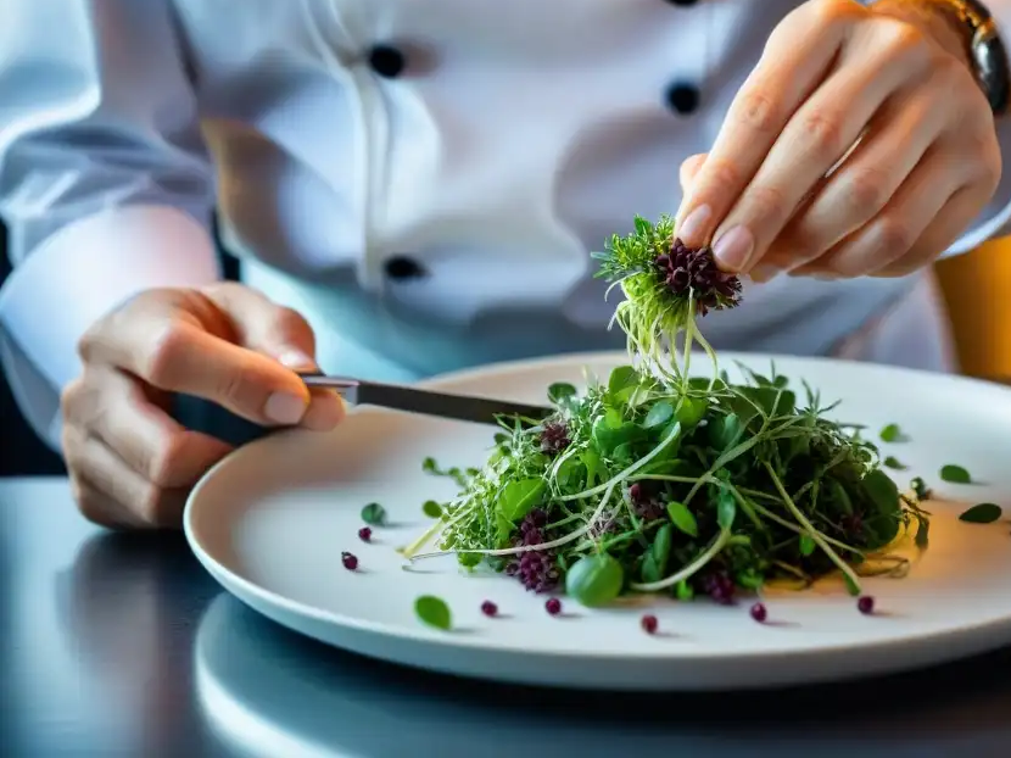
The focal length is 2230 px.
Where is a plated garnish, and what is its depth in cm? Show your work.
Pixel: (675, 464)
Opposite edges: (458, 477), (915, 499)
Size in pixels = sqrt((915 - 458)**2 + (499 - 477)**2) = 458 px
Actual size ~ 13.6 cm
Distance from the camera = focal length * actual size / size in pixels = 2230 * 13.6 / 458 = 66.2 cm
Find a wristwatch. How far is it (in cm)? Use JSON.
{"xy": [975, 38], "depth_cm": 79.1}
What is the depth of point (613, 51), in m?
0.890
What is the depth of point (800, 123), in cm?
65.8
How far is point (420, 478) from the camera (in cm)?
73.9
